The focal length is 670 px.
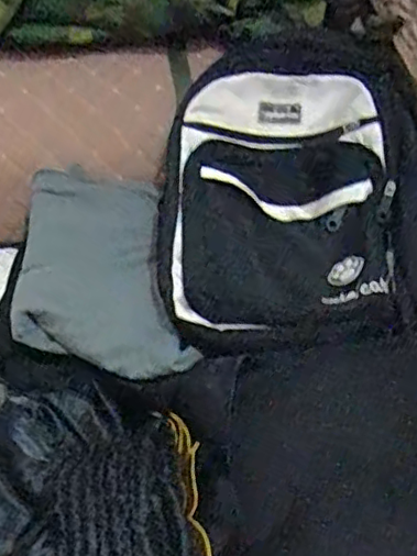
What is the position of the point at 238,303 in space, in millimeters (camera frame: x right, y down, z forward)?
(32, 29, 710)

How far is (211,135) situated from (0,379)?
0.39 meters

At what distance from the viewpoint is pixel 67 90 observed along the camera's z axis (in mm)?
953

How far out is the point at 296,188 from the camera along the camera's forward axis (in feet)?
2.73

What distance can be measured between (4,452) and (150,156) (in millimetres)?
473

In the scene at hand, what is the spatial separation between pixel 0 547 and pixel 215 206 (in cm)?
43.4

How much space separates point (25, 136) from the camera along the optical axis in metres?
0.94

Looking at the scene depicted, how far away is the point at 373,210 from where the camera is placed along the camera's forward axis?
0.78m

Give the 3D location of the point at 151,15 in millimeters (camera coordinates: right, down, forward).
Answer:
(-77, -350, 954)

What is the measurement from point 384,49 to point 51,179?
18.56 inches

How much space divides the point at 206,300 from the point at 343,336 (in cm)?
15.0

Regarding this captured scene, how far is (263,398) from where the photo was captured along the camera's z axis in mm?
659

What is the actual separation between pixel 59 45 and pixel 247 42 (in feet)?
0.82

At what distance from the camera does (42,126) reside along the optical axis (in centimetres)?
93.9

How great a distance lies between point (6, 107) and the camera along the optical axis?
0.94 m

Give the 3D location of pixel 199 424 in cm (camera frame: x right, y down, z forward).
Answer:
(-0.9, 14.7, 65.1)

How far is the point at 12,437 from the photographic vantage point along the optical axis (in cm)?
60.2

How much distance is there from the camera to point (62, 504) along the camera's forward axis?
55.3 centimetres
